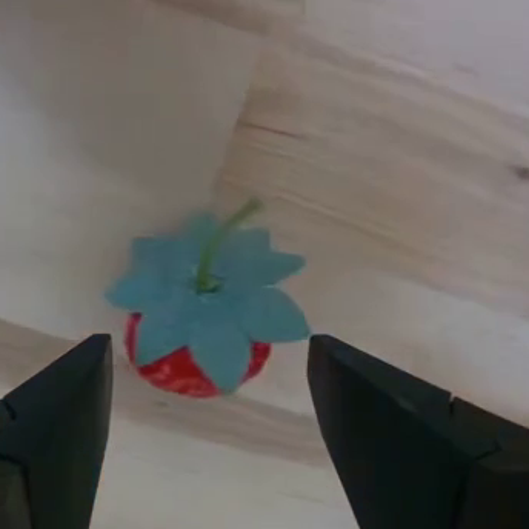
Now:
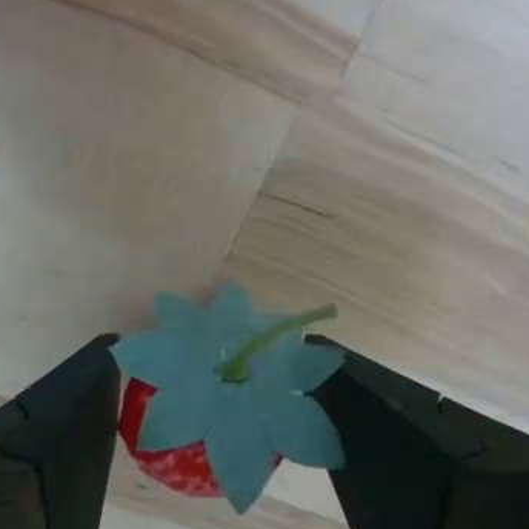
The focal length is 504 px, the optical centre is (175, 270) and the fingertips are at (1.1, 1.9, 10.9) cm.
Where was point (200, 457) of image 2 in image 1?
[189, 360]
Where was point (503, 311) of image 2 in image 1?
[486, 215]
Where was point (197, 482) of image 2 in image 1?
[195, 382]
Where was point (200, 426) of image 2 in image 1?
[183, 334]
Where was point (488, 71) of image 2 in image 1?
out of view
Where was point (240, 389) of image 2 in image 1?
[214, 296]
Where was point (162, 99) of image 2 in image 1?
[144, 47]
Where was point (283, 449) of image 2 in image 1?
[258, 336]
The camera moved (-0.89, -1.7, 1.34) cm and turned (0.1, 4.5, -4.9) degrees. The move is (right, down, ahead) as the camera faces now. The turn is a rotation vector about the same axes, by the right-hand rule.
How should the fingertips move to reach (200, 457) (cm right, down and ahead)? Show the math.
Same point in image 1: (189, 360)
Lens distortion: small
Corrected for the turn = (189, 360) rotated by (-0.1, -4.5, 4.9) degrees = (142, 360)
Shift in y = 360 - 457 = -97 px
Pixels from centre = 360 - 270 = 90 px
Depth = (focal length × move down - pixels from centre × move ahead) / shift = (504 × (-1.7) - 90 × 1.34) / (-97) = (-856.8 - 120.6) / (-97) = -977.4 / (-97) = 10.1 cm
Right of the camera = (x - centre x) × depth / focal length = (200 - 175) × 10.1 / 504 = 0.5 cm
Down from the camera = (y - centre y) × depth / focal length = (457 - 270) × 10.1 / 504 = 3.7 cm
From the fingertips = (right, down, depth) - fingertips = (0.5, 3.7, 10.1) - (1.1, 1.9, 10.9) = (-0.6, 1.8, -0.8) cm
Is that point where the fingertips would close? maybe
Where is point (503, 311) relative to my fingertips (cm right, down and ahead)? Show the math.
Same point in image 1: (486, 215)
Lens distortion: small
Corrected for the turn = (486, 215) rotated by (-0.1, -4.5, 4.9) degrees = (437, 242)
Shift in y = 242 - 311 = -69 px
Pixels from centre = 242 - 270 = -28 px
Depth = (focal length × move down - pixels from centre × move ahead) / shift = (504 × (-1.7) - (-28) × 1.34) / (-69) = (-856.8 - (-37.52)) / (-69) = -819.28 / (-69) = 11.9 cm
Right of the camera ≈ 7.9 cm
Down from the camera ≈ 1.0 cm
From the fingertips = (right, down, depth) - fingertips = (7.9, 1.0, 11.9) - (1.1, 1.9, 10.9) = (6.8, -0.9, 1.0) cm
Is that point where the fingertips would close? no
